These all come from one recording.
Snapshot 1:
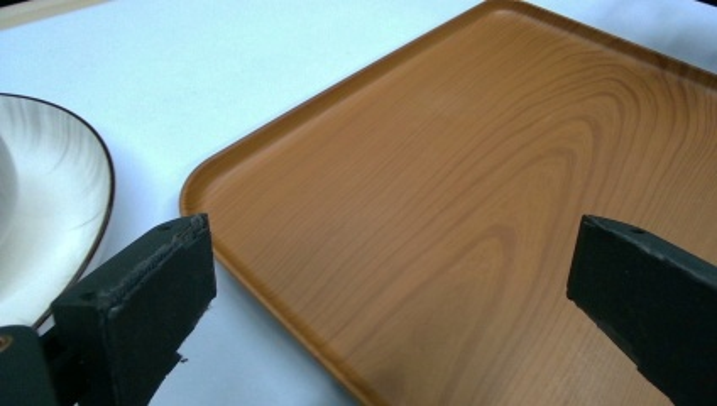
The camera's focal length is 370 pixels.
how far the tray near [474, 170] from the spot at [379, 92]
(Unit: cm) 9.5 centimeters
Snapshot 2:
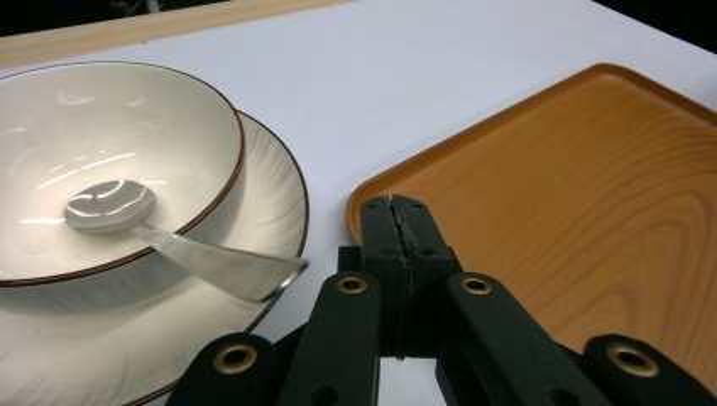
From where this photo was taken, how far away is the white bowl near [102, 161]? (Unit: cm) 18.1 centimeters
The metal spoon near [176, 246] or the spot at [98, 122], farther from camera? The spot at [98, 122]
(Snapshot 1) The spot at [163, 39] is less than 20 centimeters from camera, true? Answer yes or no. No
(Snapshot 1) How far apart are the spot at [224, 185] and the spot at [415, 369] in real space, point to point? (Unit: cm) 13.8 centimeters
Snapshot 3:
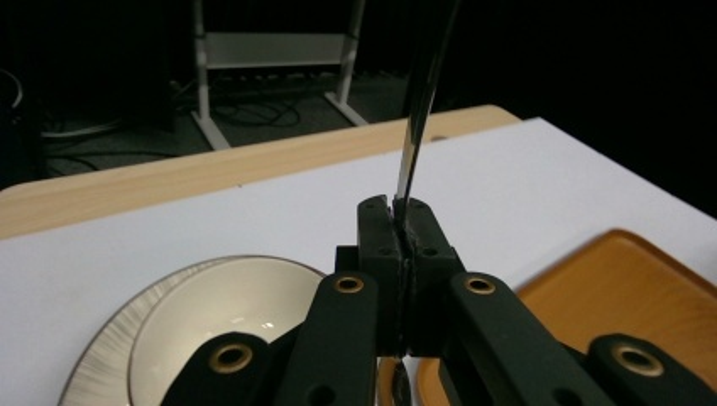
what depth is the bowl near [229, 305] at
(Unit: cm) 22.4 centimeters
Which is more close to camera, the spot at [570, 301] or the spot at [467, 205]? The spot at [570, 301]
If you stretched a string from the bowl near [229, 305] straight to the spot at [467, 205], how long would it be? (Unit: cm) 31.4 centimeters
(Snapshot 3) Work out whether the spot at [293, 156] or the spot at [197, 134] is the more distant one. The spot at [197, 134]
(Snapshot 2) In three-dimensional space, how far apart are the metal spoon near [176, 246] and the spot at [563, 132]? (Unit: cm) 31.2 centimeters
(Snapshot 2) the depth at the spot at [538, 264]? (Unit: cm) 21.7 centimeters
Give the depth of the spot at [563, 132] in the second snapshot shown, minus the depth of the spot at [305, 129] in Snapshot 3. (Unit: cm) -141.3 centimeters
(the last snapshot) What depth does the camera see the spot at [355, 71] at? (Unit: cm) 234.5 centimeters
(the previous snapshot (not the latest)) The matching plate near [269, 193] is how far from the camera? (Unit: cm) 20.9 centimeters
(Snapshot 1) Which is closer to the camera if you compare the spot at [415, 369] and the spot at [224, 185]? The spot at [415, 369]
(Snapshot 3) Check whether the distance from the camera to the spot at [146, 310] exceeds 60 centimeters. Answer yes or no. No
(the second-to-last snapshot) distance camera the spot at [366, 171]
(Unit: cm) 25.4 centimeters
